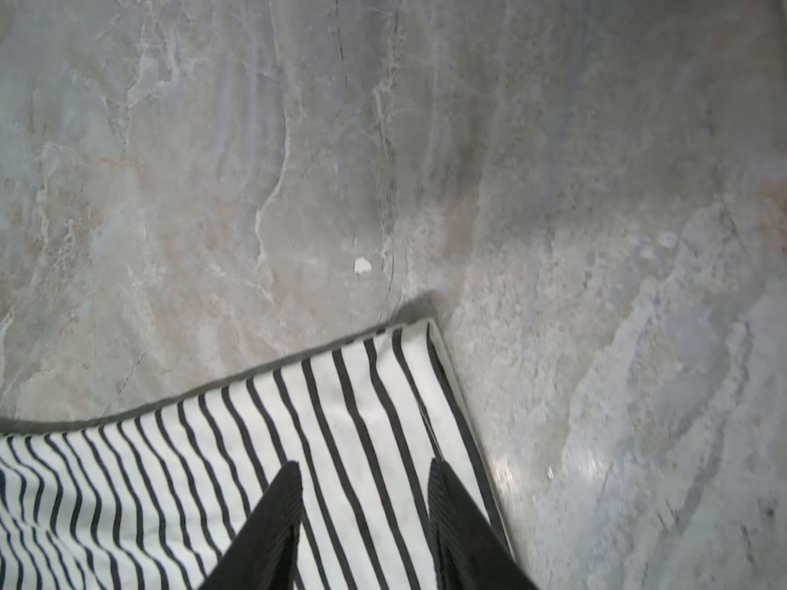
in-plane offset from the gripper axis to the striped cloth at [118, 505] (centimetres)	left by 17.3; down by 14.9
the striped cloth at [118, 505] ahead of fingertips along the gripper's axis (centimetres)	8.8
